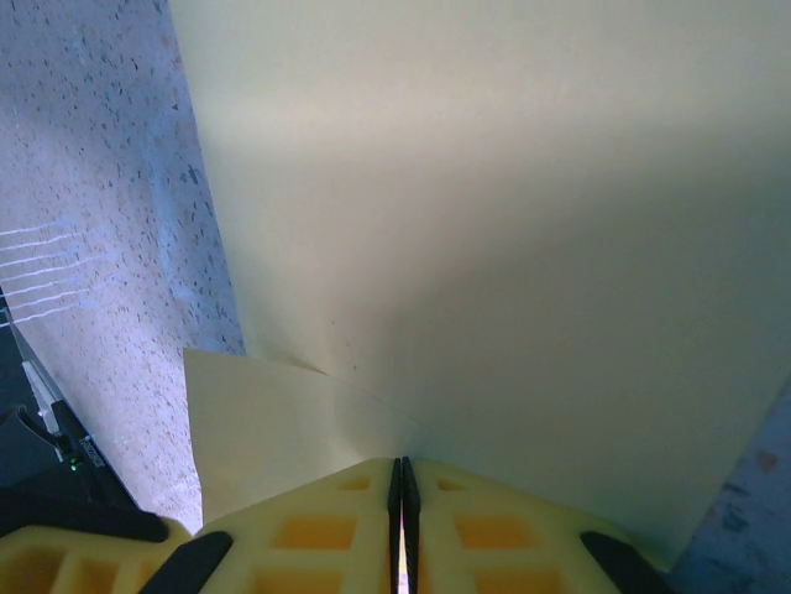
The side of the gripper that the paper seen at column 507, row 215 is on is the right.
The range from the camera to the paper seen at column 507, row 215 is 6.1 cm.
